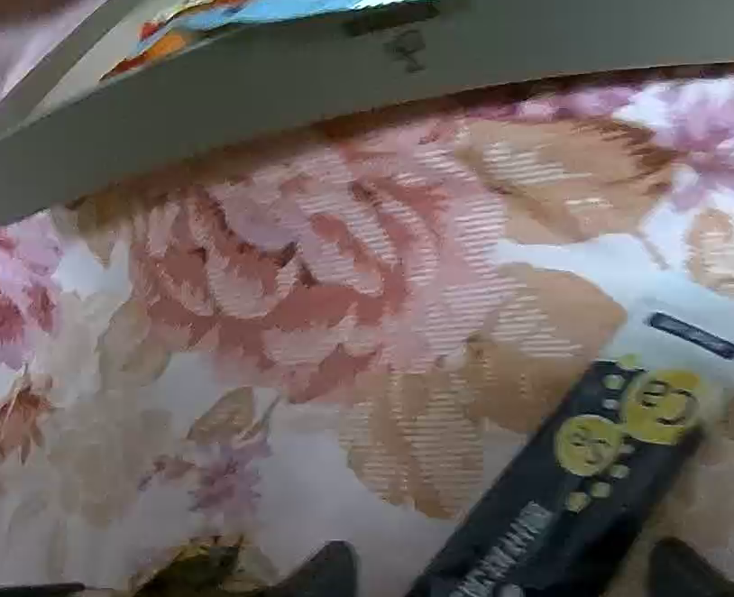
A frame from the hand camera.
Between the grey tray at column 589, row 12 and pixel column 52, row 120, how far is it? I need it in inches. Roughly is fine. Just the number.
Answer:
6
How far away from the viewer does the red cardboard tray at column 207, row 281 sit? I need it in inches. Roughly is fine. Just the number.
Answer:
Red cardboard tray not found
Can you tell me whether pixel column 552, row 588 or pixel column 562, row 330 is closer to the camera?
Answer:
pixel column 552, row 588
How much distance separates the camera from pixel column 22, row 442? I need it in inches. Roughly is fine. Just the number.
Answer:
10
